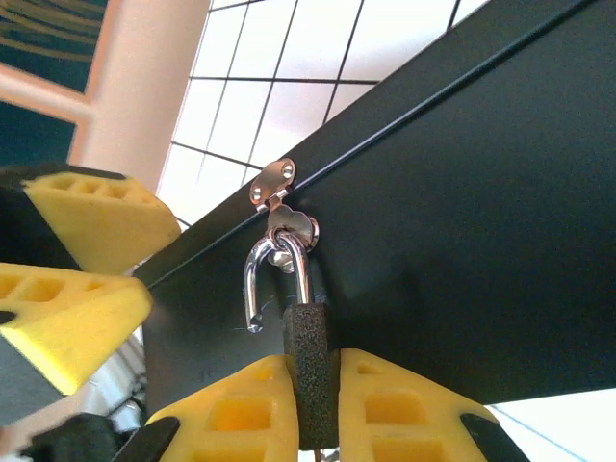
the depth at the hasp at pixel (281,207)? Use a full sentence.
From where the picture was taken, the hasp at pixel (281,207) is about 12.0 cm away.
Give me the direct distance from the hasp at pixel (281,207) to the black box at pixel (462,220). Use a full sentence.
The Euclidean distance from the hasp at pixel (281,207) to the black box at pixel (462,220) measures 5.6 cm.
Let me know the depth of the padlock at pixel (311,356). Use a full sentence.
In this image, the depth of the padlock at pixel (311,356) is roughly 7.8 cm.
